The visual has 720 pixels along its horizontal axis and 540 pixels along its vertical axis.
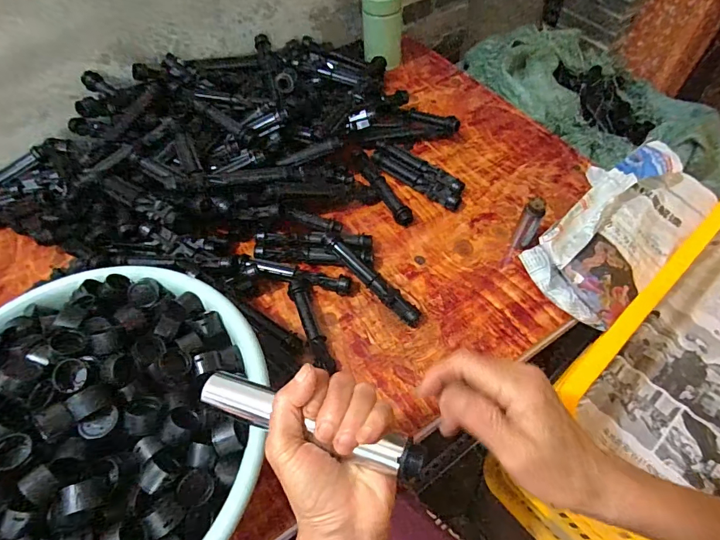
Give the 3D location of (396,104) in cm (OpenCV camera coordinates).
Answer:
(5.8, -25.9, 66.8)

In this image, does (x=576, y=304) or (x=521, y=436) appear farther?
(x=576, y=304)

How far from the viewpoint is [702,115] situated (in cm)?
83.7

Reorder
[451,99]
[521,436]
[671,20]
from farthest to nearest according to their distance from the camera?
[671,20]
[451,99]
[521,436]

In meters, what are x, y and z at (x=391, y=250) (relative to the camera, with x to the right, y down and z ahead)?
(0.040, -0.025, 0.537)

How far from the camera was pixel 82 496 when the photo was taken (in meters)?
0.285

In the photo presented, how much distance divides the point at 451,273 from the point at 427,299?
0.050 metres

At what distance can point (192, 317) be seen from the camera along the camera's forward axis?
38.8cm

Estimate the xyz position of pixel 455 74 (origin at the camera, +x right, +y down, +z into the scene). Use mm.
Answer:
(170, -347, 754)

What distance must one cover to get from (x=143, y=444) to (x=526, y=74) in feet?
2.707

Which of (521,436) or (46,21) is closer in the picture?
(521,436)

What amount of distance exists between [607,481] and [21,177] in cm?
76.3

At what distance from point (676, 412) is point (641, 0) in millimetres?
1444

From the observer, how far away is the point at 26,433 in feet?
0.999

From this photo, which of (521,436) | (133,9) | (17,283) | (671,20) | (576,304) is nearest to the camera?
(521,436)

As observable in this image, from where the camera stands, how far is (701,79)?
1.468 meters

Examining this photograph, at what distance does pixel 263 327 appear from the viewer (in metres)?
0.456

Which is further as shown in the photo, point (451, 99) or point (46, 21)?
point (451, 99)

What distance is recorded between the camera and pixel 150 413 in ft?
1.060

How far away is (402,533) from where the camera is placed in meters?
0.479

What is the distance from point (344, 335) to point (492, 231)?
0.241 m

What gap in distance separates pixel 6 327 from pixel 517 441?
42.1 centimetres

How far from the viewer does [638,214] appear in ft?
1.610
